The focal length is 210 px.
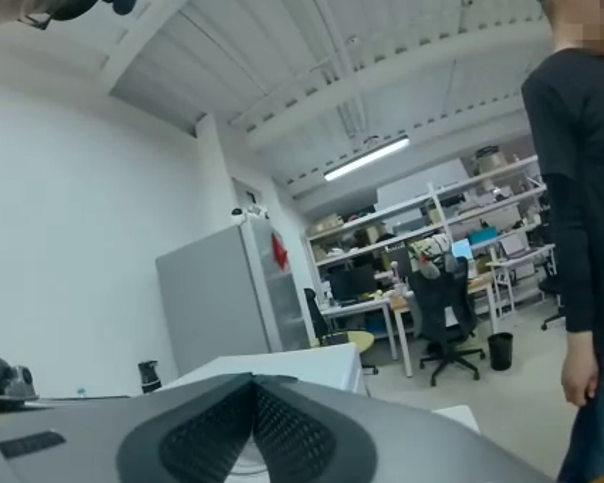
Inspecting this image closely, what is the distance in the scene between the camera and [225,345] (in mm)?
764

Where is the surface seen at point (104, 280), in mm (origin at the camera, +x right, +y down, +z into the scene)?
(-876, 158, 696)

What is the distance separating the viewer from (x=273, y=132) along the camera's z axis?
88.54 inches

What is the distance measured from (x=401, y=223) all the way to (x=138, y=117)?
4.60m

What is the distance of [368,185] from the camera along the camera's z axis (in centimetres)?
385.2

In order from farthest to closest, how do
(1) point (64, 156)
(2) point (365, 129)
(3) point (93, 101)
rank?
(2) point (365, 129) > (3) point (93, 101) > (1) point (64, 156)

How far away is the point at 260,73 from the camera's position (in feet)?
5.37

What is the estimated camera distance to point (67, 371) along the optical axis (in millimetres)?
407

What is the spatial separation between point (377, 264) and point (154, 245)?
131.23 inches

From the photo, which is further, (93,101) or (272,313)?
(93,101)

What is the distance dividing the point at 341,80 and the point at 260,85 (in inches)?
31.99

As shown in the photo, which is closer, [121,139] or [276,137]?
[121,139]

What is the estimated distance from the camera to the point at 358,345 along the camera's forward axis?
1.35 meters

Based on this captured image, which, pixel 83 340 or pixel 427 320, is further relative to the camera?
pixel 427 320

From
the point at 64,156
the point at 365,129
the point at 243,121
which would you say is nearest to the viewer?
the point at 64,156

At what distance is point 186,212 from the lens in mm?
1371

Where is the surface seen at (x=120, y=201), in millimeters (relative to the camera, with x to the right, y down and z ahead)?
(-968, -253, 905)

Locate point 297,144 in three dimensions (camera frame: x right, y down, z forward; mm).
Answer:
(-24, -1321, 2856)

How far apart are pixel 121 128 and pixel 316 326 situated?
2.55 metres

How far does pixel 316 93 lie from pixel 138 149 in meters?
1.78

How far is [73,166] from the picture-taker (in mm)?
683

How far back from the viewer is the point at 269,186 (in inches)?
94.58

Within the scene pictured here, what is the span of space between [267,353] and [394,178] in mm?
3877
